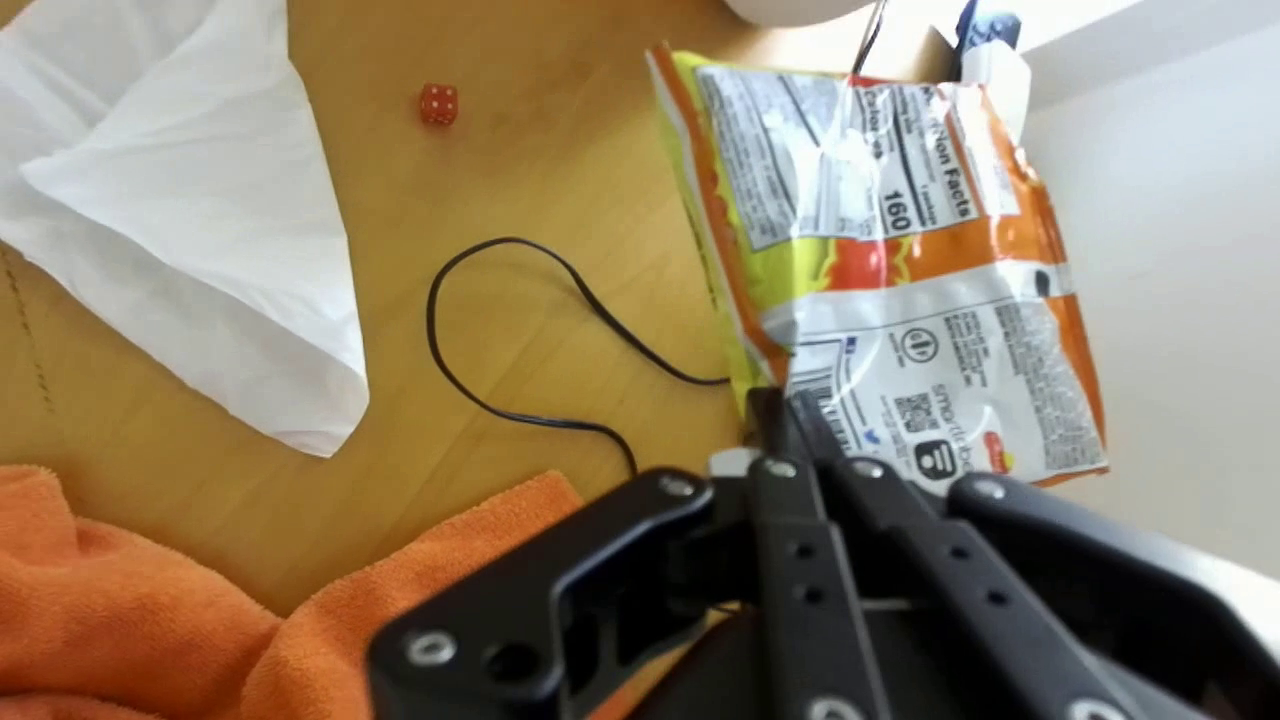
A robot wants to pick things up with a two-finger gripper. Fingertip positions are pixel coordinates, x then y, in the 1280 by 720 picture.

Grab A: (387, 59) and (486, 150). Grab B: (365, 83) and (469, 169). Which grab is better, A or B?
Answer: A

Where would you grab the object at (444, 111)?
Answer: [[397, 102], [473, 110]]

